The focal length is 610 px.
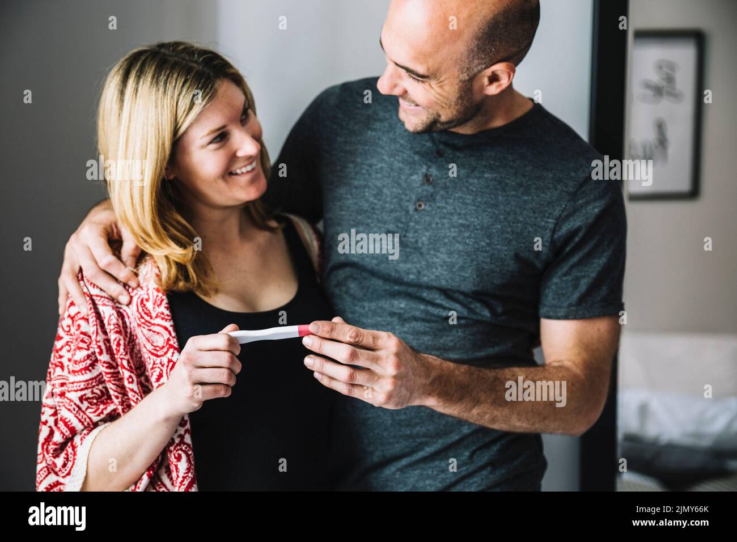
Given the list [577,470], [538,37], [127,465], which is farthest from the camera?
[577,470]

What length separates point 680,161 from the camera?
1290 millimetres

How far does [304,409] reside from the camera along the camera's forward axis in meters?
1.12

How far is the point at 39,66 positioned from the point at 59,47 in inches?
1.9

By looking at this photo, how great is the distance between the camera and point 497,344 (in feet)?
3.81

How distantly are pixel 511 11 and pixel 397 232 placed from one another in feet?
1.39

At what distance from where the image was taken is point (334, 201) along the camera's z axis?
1176 mm

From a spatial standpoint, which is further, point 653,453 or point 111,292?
point 653,453

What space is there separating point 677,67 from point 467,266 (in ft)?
2.08

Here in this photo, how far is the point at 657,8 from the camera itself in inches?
49.3

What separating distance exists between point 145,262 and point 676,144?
43.0 inches

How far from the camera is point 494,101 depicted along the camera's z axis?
44.1 inches

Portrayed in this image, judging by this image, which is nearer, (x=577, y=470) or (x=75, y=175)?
(x=75, y=175)

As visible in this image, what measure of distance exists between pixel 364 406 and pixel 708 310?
0.79 m

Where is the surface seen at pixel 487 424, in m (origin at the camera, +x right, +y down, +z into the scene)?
(0.21, 0.27, 1.06)

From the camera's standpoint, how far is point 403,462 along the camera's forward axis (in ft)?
3.80

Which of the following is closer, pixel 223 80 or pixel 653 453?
pixel 223 80

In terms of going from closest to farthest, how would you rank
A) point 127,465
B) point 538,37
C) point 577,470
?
point 127,465 < point 538,37 < point 577,470

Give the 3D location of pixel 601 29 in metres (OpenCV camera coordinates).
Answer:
(0.46, -0.48, 1.21)

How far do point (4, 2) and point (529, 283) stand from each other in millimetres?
1053

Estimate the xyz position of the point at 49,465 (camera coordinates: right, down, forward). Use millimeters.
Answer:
(-525, 320, 1000)

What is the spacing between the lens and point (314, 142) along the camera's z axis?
119 cm

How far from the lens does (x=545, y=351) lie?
3.82ft
